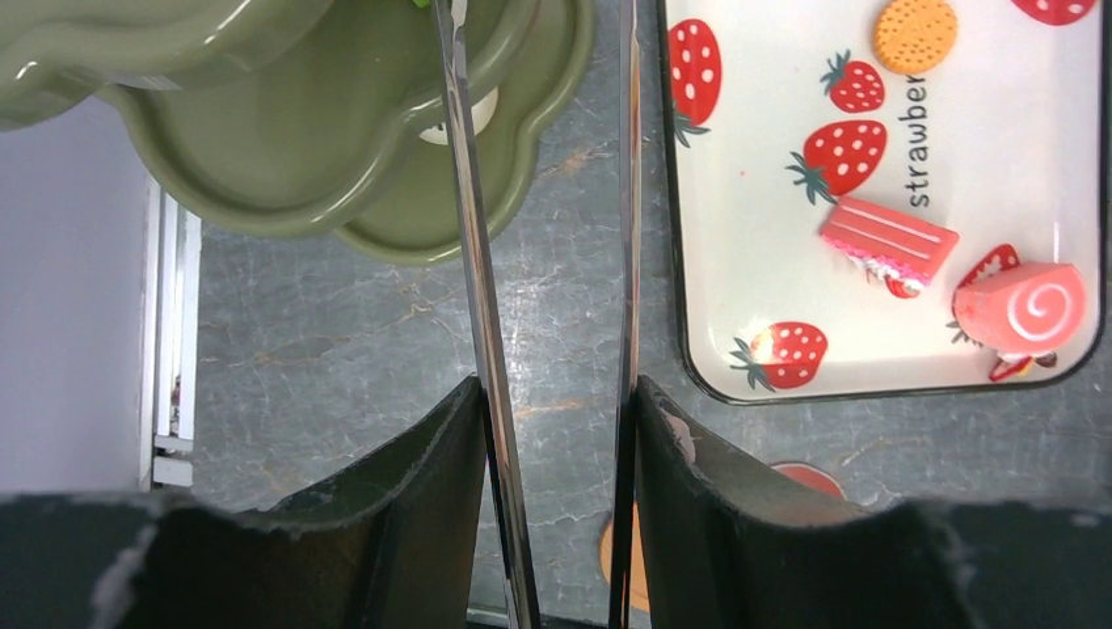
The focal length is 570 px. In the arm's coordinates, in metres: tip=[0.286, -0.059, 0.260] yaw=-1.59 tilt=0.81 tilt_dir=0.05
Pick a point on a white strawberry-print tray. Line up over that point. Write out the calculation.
White strawberry-print tray: pixel (963, 144)
Spot straight below the gripper: (587, 317)
Error right in the picture ≈ 0.242 m
Error up in the picture ≈ 0.112 m
Picture right, in the arm's axes = (cos(yaw), sin(yaw)) = (cos(-1.59), sin(-1.59)) = (-0.019, -1.000)
Picture up, in the arm's axes = (-sin(yaw), cos(yaw)) = (1.000, -0.019)
Move = error right · picture right + error up · picture up = 0.242 · (-0.019, -1.000) + 0.112 · (1.000, -0.019) = (0.107, -0.244) m
Target = tip + move = (0.286, -0.059) + (0.107, -0.244) = (0.393, -0.303) m
Length of the move = √(0.107² + (-0.244)²) = 0.266 m
Lined up to begin with (within 0.02 m)? 0.266 ≥ 0.02, so no
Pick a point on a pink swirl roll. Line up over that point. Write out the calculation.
Pink swirl roll: pixel (1016, 308)
Spot straight below the gripper: (587, 317)
Error right in the picture ≈ 0.259 m
Error up in the picture ≈ 0.008 m
Picture right, in the arm's axes = (cos(yaw), sin(yaw)) = (cos(-1.59), sin(-1.59)) = (-0.019, -1.000)
Picture up, in the arm's axes = (-sin(yaw), cos(yaw)) = (1.000, -0.019)
Move = error right · picture right + error up · picture up = 0.259 · (-0.019, -1.000) + 0.008 · (1.000, -0.019) = (0.003, -0.259) m
Target = tip + move = (0.286, -0.059) + (0.003, -0.259) = (0.289, -0.318) m
Length of the move = √(0.003² + (-0.259)²) = 0.259 m
Lined up to begin with (within 0.02 m)? 0.259 ≥ 0.02, so no
